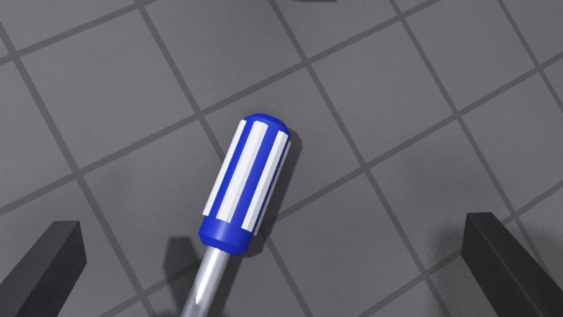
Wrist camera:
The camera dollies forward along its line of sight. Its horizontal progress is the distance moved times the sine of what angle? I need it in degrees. 16°.
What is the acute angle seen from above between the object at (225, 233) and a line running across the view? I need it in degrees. 69°.
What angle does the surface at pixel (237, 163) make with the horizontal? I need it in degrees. 53°.
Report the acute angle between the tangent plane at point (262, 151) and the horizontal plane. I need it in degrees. 6°.
